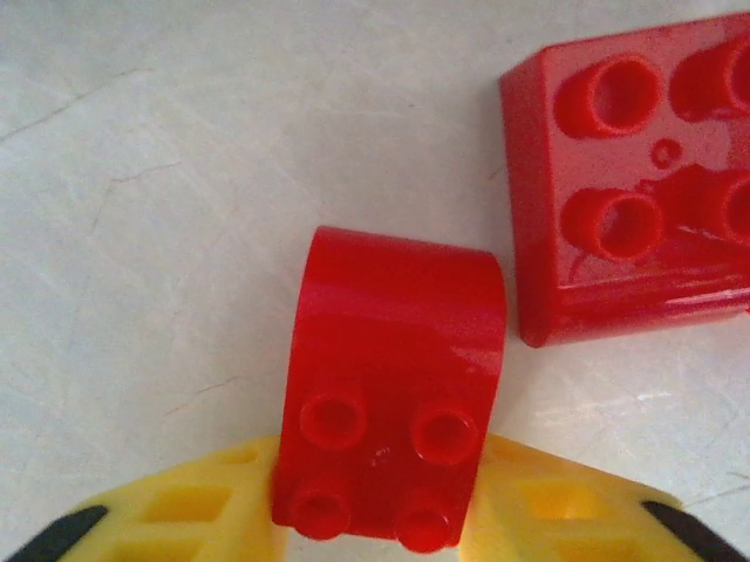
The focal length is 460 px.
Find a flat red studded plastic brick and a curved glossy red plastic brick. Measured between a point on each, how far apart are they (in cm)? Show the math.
Flat red studded plastic brick: pixel (633, 176), depth: about 6.0 cm
Curved glossy red plastic brick: pixel (393, 386), depth: about 6.7 cm
Offset in the image plane: about 4.3 cm
Depth offset = 6.7 - 6.0 = 0.7 cm
Distance = sqrt(offset in the image plane^2 + depth offset^2) = sqrt(4.3^2 + 0.7^2) = 4.4 cm
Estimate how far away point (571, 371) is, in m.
0.088
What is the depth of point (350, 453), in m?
0.070
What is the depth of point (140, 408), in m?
0.091
